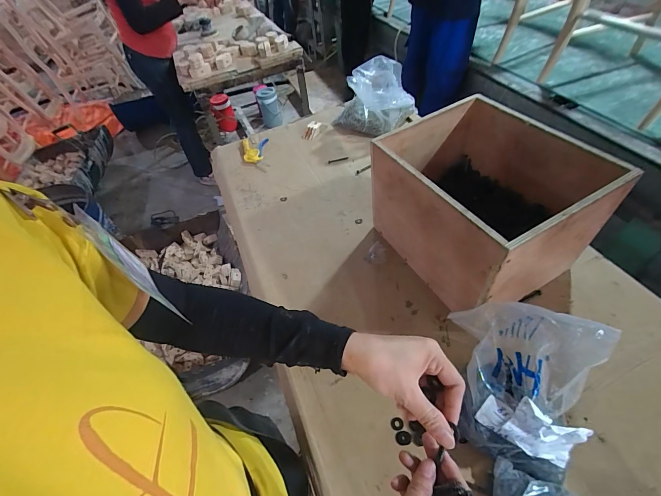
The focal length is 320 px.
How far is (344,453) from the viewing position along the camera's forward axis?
1.587 feet

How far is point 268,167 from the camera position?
0.987m

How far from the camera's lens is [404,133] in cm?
61.0

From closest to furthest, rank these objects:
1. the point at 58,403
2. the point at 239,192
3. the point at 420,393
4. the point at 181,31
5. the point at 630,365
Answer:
the point at 58,403 < the point at 420,393 < the point at 630,365 < the point at 239,192 < the point at 181,31

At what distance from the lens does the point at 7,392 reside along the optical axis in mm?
143

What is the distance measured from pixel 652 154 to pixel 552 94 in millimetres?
393

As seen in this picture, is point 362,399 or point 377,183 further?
point 377,183

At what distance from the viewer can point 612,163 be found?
475mm

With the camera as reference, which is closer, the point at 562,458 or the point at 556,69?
the point at 562,458

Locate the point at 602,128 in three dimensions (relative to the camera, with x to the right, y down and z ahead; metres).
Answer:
(0.918, -0.403, 1.081)

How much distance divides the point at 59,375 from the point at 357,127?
98.9cm

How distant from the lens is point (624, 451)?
45.3 cm

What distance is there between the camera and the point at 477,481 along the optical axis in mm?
449

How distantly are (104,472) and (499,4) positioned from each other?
7.967 feet

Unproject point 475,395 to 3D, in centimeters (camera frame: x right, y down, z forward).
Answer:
(20.4, 20.9, 45.3)

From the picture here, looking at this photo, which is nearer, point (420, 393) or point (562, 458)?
point (420, 393)

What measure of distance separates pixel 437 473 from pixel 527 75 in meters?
1.585

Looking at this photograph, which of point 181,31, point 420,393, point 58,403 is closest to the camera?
point 58,403

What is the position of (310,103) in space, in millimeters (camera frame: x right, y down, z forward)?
(-166, -1195, 2664)

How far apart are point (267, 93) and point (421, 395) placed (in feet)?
8.995

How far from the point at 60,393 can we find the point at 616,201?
0.654 meters

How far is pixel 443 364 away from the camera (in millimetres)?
320

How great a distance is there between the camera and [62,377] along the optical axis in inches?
6.48
